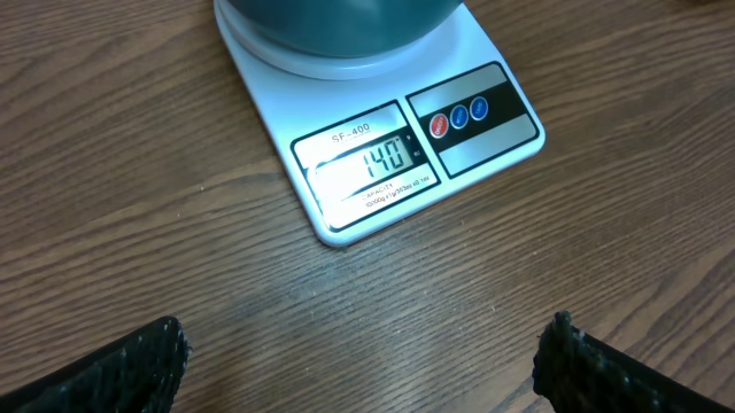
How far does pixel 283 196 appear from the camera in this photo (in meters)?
0.214

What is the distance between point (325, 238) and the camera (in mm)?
194

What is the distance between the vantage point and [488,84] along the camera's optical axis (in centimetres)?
22.8

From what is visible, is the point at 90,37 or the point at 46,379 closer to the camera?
the point at 46,379

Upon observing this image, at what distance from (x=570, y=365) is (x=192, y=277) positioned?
0.586ft

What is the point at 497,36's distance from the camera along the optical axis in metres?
0.268

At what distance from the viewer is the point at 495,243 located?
0.217 meters

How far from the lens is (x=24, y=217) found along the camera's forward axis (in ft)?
0.647

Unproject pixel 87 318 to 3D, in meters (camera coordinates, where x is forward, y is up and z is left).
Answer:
(0.185, -0.055, 0.141)

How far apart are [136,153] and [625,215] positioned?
0.298 m

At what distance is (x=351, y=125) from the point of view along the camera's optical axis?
0.210 m

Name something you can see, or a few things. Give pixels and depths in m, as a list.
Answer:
- white scale (379,172): 0.206 m

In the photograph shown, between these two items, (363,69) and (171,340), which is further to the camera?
(363,69)

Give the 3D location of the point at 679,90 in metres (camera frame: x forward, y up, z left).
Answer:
(0.268, 0.086, -0.225)

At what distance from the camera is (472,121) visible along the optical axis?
0.221 metres

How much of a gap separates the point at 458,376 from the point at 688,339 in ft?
0.449

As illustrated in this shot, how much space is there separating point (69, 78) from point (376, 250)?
0.705 feet

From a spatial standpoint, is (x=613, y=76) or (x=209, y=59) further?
(x=613, y=76)
